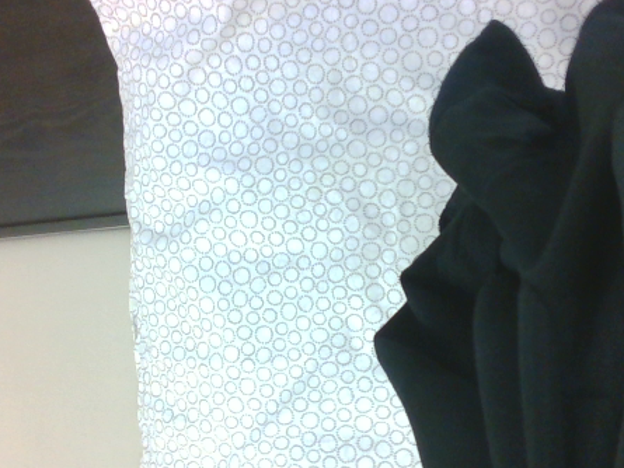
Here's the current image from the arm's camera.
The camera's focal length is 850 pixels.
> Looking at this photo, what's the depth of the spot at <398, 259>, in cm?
71.6 centimetres
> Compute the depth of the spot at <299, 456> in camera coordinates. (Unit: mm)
779 millimetres
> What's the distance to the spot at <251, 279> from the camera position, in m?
0.765 metres
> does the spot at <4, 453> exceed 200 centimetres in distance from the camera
no
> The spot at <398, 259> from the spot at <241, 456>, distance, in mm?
251 millimetres
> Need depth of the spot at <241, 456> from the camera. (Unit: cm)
80.1 centimetres
